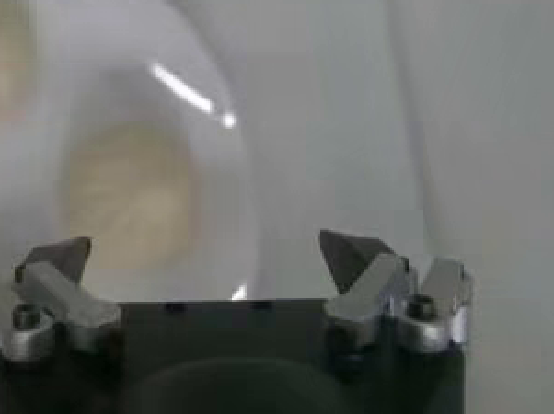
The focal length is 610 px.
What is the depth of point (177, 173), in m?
0.373
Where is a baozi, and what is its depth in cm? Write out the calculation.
Position in the image: (129, 197)
Opposite edges: (110, 127), (149, 267)
Span in the image = sqrt((149 - 110)**2 + (267 - 127)**2) = 145 px
Physical span ~ 8.5 cm
Depth = focal length * physical span / span in the image = 610 * 8.5 / 145 = 35.8 cm
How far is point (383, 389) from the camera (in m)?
0.137
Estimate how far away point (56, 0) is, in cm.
35.3
